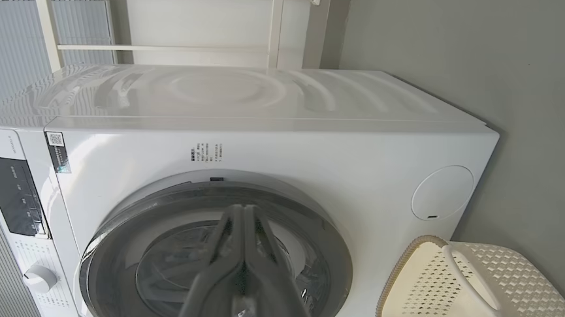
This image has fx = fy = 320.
How long would a straight line from pixel 19,158 to the door at pixel 123,281 be, in metres? Roughly is fine. Return JSON.
Answer: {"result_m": 0.26}
Find the distance between pixel 153,1 and the control panel at pixel 13,196. Answer in metres. Roughly is fine. Return JSON.
Answer: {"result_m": 0.87}
depth of the control panel at pixel 13,196
Answer in metres. Roughly is fine. Return JSON.
Answer: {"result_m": 0.42}
